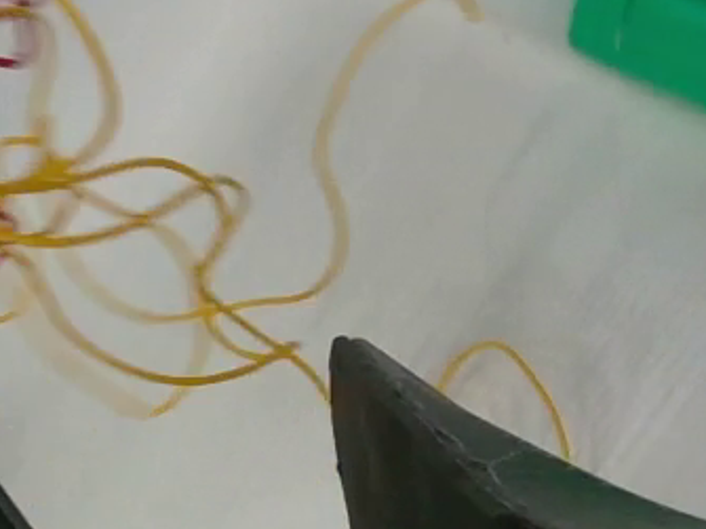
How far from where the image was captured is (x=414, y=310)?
323mm

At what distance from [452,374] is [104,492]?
15.5cm

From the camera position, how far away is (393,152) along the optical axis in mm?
340

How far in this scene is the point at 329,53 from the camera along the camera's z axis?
1.193ft

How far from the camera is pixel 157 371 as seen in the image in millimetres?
366

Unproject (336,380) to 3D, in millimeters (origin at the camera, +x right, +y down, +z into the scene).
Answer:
(-3, 19, 152)

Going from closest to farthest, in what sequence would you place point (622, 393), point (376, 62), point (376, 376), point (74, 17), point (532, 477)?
1. point (532, 477)
2. point (376, 376)
3. point (622, 393)
4. point (376, 62)
5. point (74, 17)

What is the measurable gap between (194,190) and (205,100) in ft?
0.133

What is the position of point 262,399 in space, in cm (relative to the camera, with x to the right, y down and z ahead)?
(-3.5, 5.0, 34.1)

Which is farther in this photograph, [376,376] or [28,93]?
[28,93]

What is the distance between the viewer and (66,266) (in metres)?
0.404

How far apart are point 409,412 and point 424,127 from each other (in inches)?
9.27

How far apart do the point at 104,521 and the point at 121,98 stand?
0.623ft

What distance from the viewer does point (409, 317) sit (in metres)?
0.322

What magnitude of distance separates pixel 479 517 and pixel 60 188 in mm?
369

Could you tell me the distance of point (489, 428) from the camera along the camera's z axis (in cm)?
10.8

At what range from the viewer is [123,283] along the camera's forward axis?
0.386 meters

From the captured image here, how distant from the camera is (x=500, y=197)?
1.045ft

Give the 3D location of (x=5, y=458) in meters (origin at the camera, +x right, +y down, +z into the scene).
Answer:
(-0.158, 0.089, 0.394)

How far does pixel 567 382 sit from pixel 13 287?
0.258 m

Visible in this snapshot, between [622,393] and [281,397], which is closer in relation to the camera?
[622,393]

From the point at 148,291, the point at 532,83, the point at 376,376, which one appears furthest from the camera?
the point at 148,291

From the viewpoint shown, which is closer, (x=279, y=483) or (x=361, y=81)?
(x=279, y=483)
